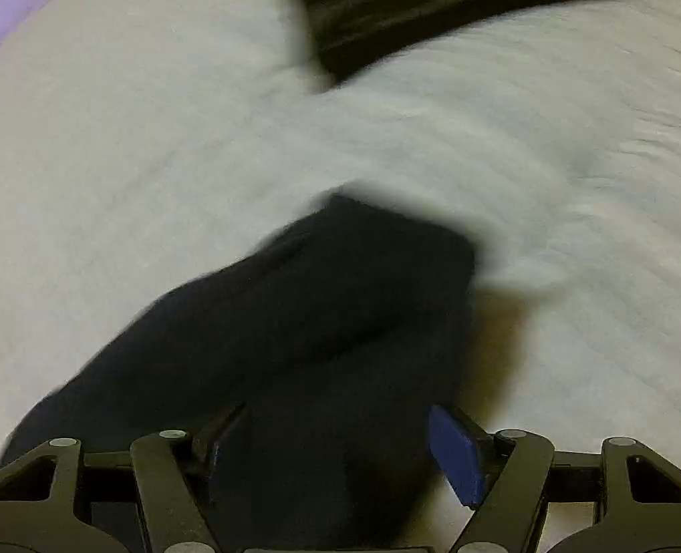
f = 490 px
[request] Estimate depth: the white cover seen at 70,204.
[reply] ~0.464 m
[request] Please report the distance between the lens and the spot at pixel 619,215.
[reply] ~0.252 m
[request] which one is more distant the spot at pixel 536,52 or the spot at pixel 248,22
[reply] The spot at pixel 248,22
